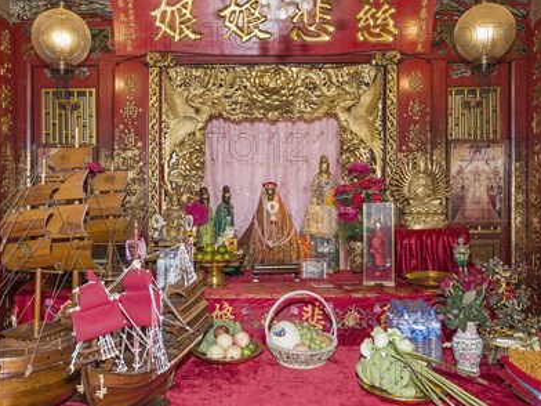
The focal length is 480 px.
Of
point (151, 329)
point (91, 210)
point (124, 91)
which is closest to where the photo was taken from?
point (151, 329)

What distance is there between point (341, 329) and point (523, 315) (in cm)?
131

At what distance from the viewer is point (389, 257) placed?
419 cm

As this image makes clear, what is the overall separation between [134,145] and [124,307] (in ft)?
12.5

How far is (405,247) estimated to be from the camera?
470 cm

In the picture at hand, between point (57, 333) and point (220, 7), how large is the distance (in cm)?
405

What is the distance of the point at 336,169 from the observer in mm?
6118

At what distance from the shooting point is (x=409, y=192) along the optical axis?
5310 mm

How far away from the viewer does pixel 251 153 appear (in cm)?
613

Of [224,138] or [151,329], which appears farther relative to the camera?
[224,138]

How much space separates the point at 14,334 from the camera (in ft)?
7.17

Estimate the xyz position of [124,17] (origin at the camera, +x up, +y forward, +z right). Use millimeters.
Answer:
(2050, 5175, -1609)

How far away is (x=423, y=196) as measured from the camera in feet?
17.1

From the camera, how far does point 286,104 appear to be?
5687 mm

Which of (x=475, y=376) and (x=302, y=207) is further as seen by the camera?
(x=302, y=207)

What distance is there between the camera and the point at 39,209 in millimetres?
2459

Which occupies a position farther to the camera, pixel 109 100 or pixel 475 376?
pixel 109 100

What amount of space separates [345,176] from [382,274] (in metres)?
1.74

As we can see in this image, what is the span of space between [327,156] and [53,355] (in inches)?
172

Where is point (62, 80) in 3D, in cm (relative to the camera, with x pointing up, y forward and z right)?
(144, 553, -245)

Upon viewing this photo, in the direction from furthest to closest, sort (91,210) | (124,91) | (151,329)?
(124,91) → (91,210) → (151,329)

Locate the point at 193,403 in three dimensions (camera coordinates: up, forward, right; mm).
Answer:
(-951, 2307, -365)

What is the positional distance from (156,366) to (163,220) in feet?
9.51
